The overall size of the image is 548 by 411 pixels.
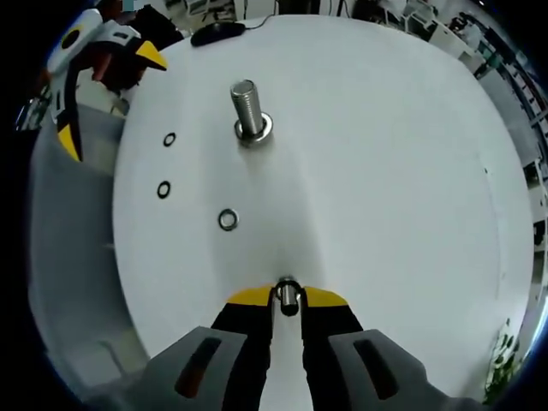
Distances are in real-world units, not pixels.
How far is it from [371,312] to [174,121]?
0.300 m

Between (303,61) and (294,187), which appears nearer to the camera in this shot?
(294,187)

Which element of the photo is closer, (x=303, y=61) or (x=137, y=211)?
(x=137, y=211)

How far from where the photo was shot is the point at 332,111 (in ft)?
0.564

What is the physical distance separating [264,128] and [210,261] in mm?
127

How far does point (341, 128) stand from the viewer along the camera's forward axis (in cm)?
16.7

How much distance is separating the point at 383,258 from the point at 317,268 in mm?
63

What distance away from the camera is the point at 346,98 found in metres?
0.176

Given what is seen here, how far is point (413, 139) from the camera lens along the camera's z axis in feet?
0.539

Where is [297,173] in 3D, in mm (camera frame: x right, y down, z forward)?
(15, -32, 159)

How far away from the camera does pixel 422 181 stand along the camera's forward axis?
0.154m

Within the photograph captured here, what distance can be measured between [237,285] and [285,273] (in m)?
0.042

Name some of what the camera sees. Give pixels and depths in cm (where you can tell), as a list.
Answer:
- large upright bolt (247, 106): 11.5 cm
- small upright bolt (288, 295)

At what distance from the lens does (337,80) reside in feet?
0.599

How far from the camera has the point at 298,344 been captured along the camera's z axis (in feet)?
0.424

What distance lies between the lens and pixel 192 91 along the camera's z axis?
7.40 inches

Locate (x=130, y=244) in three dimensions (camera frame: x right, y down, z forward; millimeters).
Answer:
(-170, 40, 151)

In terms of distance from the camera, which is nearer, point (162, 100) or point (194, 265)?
point (194, 265)
